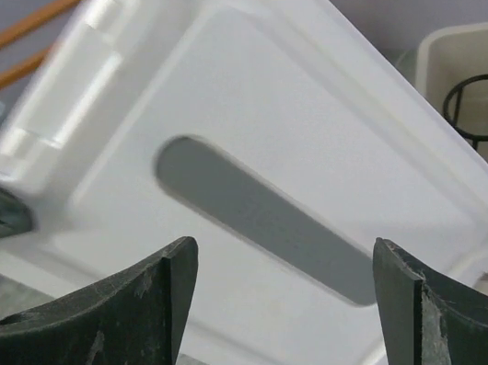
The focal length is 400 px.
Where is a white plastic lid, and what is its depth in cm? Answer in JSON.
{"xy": [218, 121], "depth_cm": 20.2}
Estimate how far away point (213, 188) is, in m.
0.214
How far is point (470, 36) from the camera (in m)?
0.419
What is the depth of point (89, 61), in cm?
17.5
